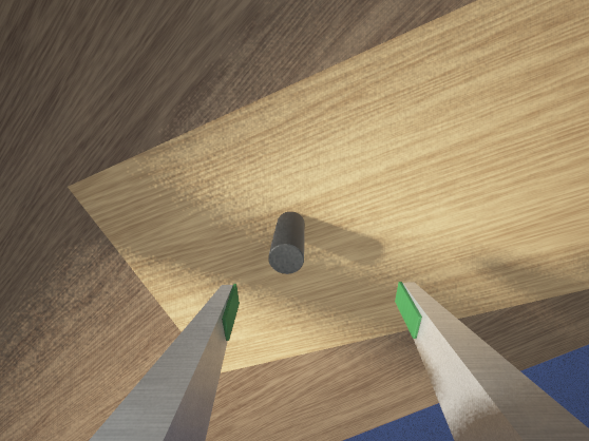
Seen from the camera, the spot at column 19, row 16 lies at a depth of 24.6 cm.
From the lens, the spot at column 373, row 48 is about 24.2 cm away.
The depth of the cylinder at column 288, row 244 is 23.8 cm.
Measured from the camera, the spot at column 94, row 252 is 34.8 cm away.
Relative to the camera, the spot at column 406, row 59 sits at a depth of 24.5 cm.
